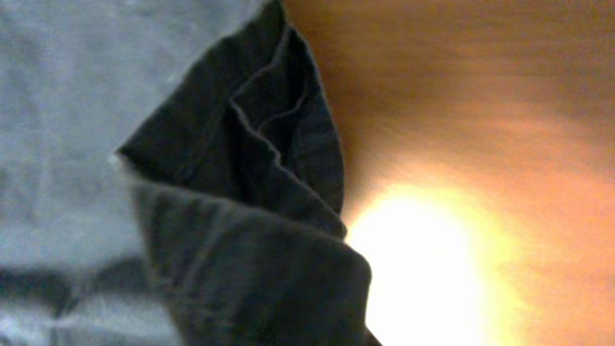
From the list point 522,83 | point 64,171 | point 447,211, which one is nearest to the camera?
point 522,83

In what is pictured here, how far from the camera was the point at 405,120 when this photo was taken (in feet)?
0.39

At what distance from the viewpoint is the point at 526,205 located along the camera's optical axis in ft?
0.38

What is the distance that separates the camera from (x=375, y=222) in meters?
0.14

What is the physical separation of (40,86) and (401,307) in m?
0.22

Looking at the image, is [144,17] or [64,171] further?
[64,171]

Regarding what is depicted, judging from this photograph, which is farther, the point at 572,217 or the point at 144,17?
the point at 144,17

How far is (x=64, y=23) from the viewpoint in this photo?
15.2cm

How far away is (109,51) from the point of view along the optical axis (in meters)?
0.15

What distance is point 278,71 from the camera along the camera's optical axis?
123mm

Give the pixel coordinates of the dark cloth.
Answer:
(259, 250)

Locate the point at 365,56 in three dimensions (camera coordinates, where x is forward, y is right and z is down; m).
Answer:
(0.117, 0.023, -0.043)

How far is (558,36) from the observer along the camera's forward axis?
0.10 m

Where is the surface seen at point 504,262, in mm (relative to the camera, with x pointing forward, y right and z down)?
(125, 81, 37)

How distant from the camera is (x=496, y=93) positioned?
10.8 centimetres

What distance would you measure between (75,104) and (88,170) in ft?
0.12

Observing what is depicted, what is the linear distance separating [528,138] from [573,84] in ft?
0.07

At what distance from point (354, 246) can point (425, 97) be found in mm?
70
